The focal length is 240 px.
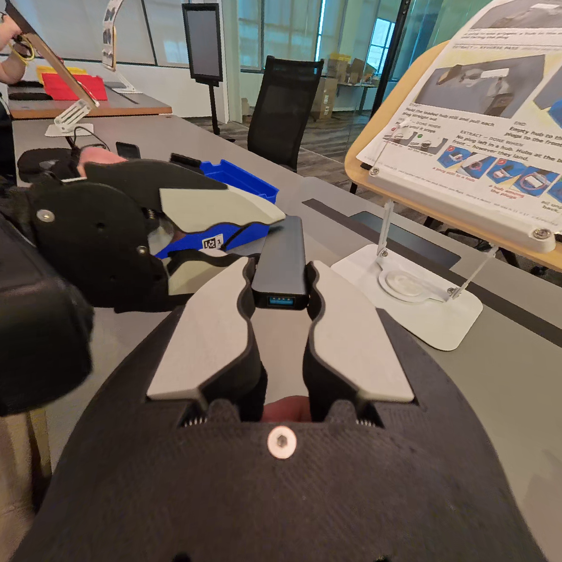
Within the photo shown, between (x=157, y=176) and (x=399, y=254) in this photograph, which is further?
(x=399, y=254)

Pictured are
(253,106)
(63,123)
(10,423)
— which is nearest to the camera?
(10,423)

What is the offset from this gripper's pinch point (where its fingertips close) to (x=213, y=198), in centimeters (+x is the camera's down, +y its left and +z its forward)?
(-4.2, 4.3, 0.6)

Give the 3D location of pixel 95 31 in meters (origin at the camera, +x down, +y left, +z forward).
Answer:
(-3.440, 2.558, 3.247)

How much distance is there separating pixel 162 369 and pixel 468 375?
14.88 inches

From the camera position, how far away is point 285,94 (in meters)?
1.179

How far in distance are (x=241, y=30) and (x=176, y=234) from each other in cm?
595.2

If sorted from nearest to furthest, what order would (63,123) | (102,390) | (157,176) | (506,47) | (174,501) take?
(174,501) < (102,390) < (157,176) < (506,47) < (63,123)

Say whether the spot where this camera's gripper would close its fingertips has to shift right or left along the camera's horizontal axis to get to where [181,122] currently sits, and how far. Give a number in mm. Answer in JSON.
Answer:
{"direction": "left", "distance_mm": 553}

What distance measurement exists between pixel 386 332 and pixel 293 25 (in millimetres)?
6767

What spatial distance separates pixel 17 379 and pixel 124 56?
5.387 meters

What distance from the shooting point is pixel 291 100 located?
115.1cm

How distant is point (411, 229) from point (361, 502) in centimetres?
65.0

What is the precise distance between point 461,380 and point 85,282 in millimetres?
398

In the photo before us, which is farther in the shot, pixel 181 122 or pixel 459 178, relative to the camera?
pixel 181 122

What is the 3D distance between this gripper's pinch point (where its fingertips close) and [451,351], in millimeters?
321

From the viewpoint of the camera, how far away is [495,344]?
344 millimetres

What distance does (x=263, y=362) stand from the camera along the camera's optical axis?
298 millimetres

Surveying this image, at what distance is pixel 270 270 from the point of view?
0.128 metres

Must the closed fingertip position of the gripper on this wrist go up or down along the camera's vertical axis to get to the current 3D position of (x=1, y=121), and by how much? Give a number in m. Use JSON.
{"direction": "up", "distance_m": 0.910}

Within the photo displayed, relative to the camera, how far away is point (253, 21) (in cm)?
421.1

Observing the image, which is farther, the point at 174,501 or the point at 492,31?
the point at 492,31

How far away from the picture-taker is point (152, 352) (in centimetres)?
7.2

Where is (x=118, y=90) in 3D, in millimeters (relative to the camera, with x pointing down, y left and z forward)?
(-1422, 1213, 1755)

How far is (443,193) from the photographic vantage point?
10.77 inches

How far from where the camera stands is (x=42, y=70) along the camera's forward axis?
59.91 inches

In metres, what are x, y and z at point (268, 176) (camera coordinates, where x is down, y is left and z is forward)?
(-0.347, 0.042, 0.787)
